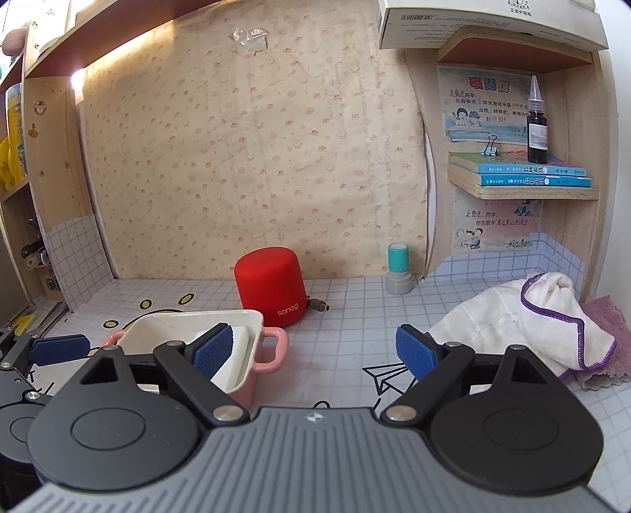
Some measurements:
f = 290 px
the white cloth at pixel 524,320 depth estimate:
0.21 meters
greater camera distance (the tiled desk at pixel 347,315, pixel 195,348):
The tiled desk at pixel 347,315
pixel 379,52 camera depth:
0.29 meters
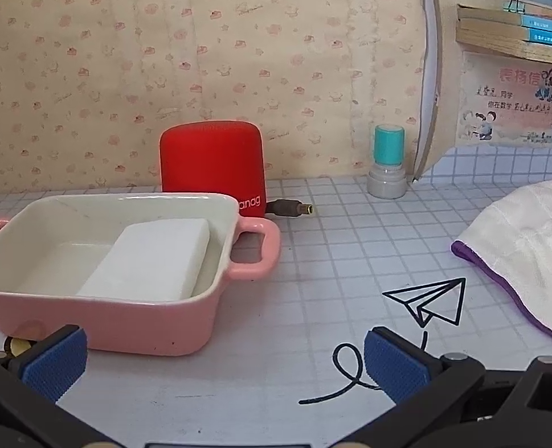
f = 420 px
the tiled tabletop at pixel 313,255 depth estimate:
0.30 meters
greater camera distance (pixel 199,281, pixel 523,395):
Pixel 199,281
the white sponge block at pixel 153,261 camera depth:
0.24 meters
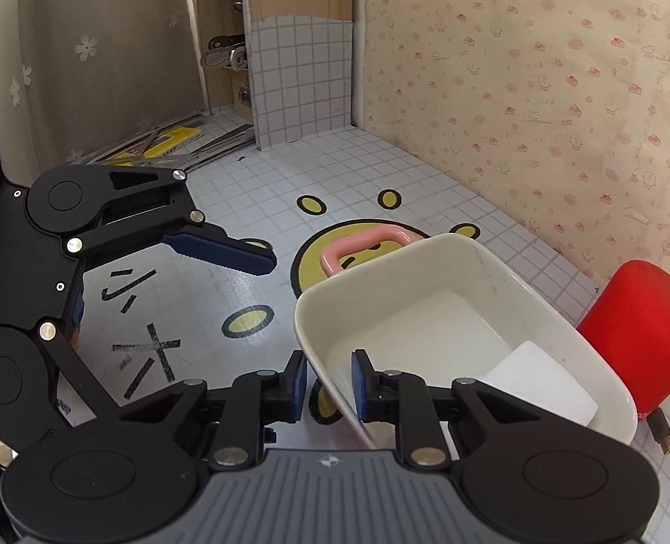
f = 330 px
the bowl at pixel 425,326 depth estimate:
0.17 meters
greater camera distance (pixel 87,137, pixel 478,263):
Pixel 87,137
the counter at pixel 222,326 camera depth:
0.20 meters
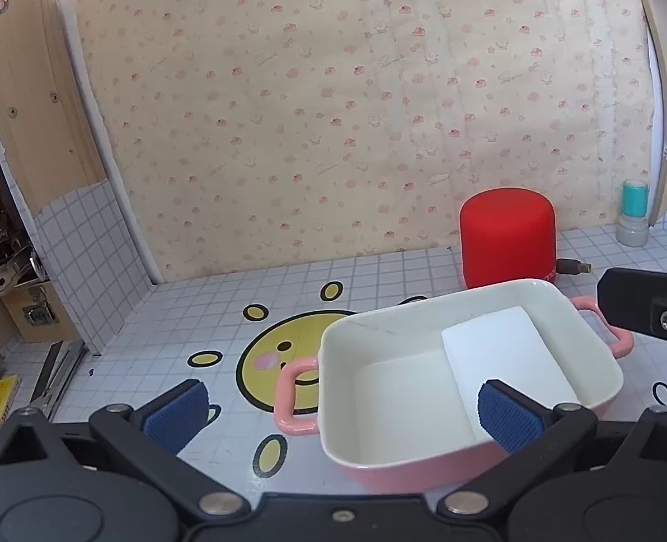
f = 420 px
the white sponge at pixel 505,359 depth estimate:
0.22 meters
greater camera distance (the pink bowl at pixel 402,407, the tiled counter at pixel 167,309):
The tiled counter
pixel 582,3 camera depth:
0.27 meters
